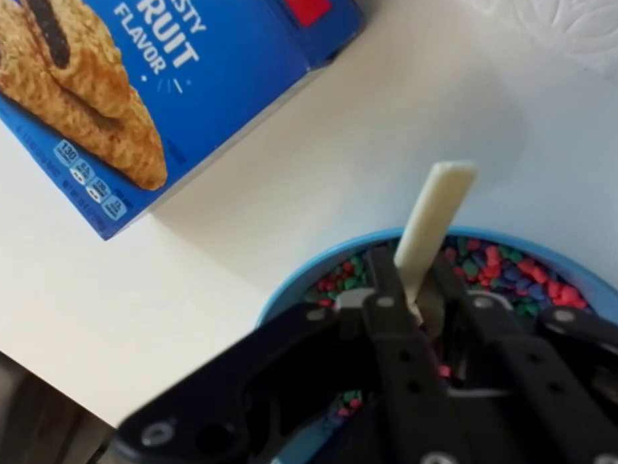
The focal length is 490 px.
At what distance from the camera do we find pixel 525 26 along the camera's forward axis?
199mm

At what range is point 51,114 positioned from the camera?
0.752 ft

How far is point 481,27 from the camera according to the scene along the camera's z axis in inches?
8.04

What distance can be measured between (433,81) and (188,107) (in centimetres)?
10.8

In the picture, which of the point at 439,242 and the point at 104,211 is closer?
the point at 439,242

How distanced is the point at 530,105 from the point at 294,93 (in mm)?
105

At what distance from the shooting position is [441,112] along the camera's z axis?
222 millimetres

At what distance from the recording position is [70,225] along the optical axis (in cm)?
31.1

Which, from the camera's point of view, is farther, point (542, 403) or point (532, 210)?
point (532, 210)

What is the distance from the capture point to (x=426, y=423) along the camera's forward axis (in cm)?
7.7

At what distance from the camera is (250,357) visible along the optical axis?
0.342ft

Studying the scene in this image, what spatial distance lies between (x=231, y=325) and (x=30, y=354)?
7.02 inches

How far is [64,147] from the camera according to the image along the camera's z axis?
0.235 metres

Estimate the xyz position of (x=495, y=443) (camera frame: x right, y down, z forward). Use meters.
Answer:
(0.032, 0.036, 0.084)

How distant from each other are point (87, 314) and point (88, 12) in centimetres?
20.8

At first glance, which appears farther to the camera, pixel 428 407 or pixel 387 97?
pixel 387 97

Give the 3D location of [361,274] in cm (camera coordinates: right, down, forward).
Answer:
(2.4, 1.9, 22.4)

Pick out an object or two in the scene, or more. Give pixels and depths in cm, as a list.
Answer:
- blue pastry box (231,98): 20.4 cm
- pale spoon (437,211): 13.9 cm
